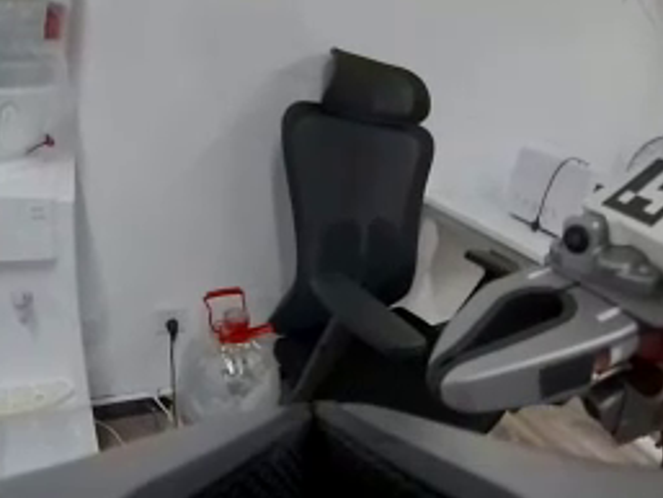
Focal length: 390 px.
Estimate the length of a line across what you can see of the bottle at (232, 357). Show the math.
Real span ≈ 21.6 cm
Edge pixels: (184, 357), (272, 357)
Apparent span = 272 - 184 = 88 px
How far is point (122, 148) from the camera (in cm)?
82.2
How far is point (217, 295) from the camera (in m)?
0.946
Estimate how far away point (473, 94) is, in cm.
129.1
